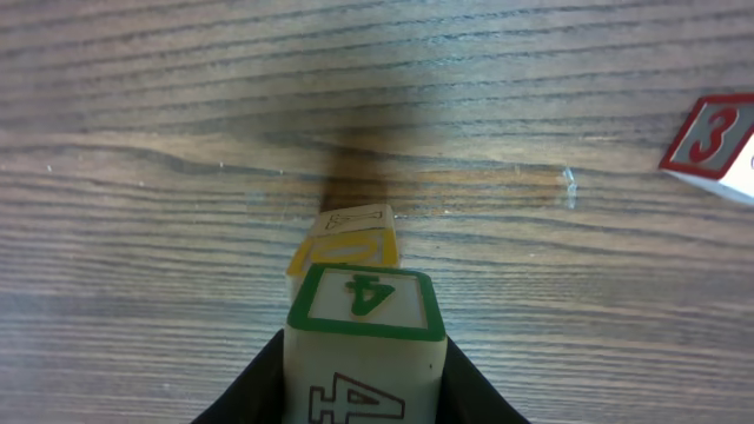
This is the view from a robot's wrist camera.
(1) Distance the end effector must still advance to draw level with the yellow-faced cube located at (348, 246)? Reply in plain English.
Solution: The along-axis distance from the fingertips to the yellow-faced cube located at (348, 246) works out to 2.8 centimetres.
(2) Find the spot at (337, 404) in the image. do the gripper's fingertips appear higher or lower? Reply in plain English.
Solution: In the image, the gripper's fingertips appear higher than the spot at (337, 404).
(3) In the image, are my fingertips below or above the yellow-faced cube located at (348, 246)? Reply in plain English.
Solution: The fingertips appear below the yellow-faced cube located at (348, 246) in the image.
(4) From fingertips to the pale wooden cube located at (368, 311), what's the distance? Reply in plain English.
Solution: The pale wooden cube located at (368, 311) is located 2.1 centimetres from the end effector's fingertips.
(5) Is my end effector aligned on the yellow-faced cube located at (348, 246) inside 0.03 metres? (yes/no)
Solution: yes
